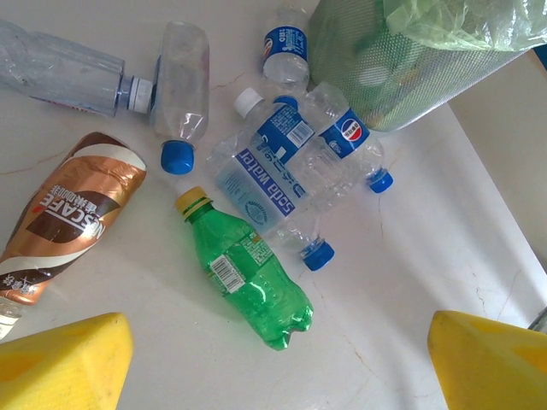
Prompt: Is the brown coffee bottle at (73, 214)'s center x pixel coordinate less than the plastic bottles at (273, 184)'s?
1: yes 2: no
Response: 1

Prompt: If you widened the canvas to add room next to the plastic bottles at (273, 184) on the side away from the brown coffee bottle at (73, 214), which edge would you extend, right or left?
1: left 2: right
Response: 2

Prompt: If a horizontal line swept up the image from its bottom edge, which would it touch first, the plastic bottles at (273, 184) or the green bottle at (252, 272)?
1: the green bottle 2: the plastic bottles
Response: 1

